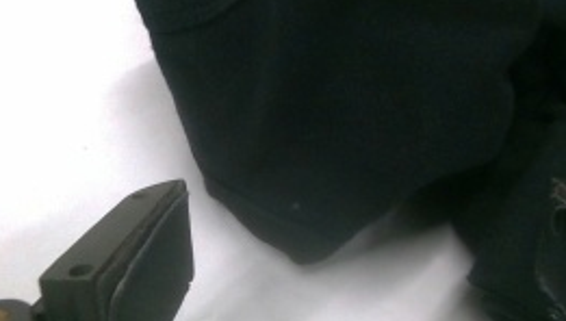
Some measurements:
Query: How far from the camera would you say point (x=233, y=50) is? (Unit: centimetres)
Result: about 14.4 cm
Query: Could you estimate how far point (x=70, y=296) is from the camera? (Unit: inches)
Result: about 2.6 in
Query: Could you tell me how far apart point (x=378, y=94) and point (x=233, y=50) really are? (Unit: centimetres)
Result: about 4.6 cm
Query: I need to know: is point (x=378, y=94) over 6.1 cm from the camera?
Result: yes
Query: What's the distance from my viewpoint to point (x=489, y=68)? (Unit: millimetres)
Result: about 139 mm
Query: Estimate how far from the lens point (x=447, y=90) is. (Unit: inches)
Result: about 5.6 in
